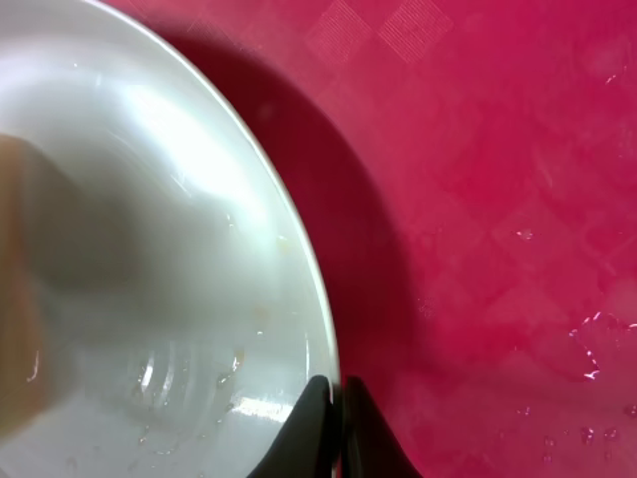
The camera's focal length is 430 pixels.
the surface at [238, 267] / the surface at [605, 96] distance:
0.09 m
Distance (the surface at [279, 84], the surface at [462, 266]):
0.06 m
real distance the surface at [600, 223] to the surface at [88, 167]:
0.13 m
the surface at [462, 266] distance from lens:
0.10 m
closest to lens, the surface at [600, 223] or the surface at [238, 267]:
The surface at [600, 223]
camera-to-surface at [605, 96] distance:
0.08 m
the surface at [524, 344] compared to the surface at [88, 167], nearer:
The surface at [524, 344]
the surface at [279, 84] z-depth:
0.10 m
